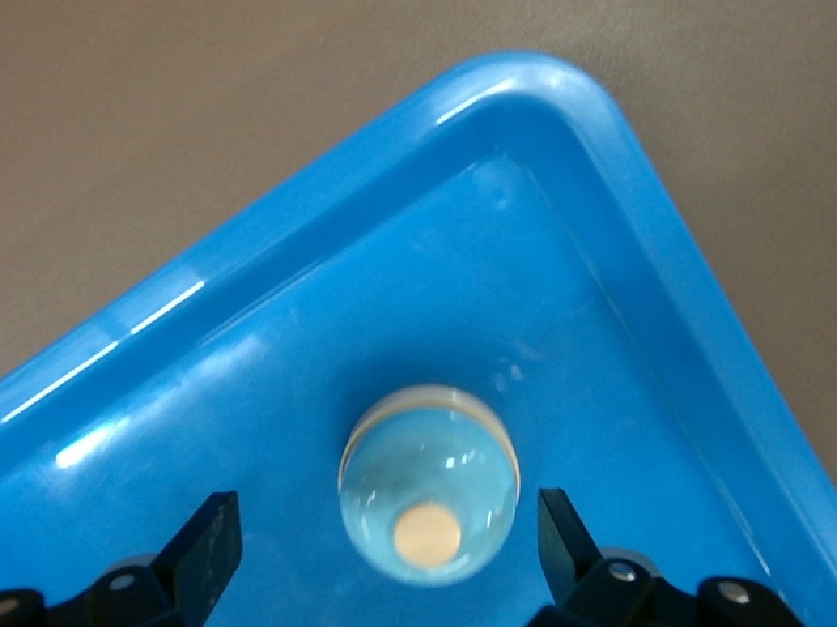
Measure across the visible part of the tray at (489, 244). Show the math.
Actual size ≈ 20.7 cm
Edges: (60, 340), (747, 340)
Size in pixels = 747 − 60 = 687 px
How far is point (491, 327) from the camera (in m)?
0.181
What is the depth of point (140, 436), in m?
0.191
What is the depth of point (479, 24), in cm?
16.9
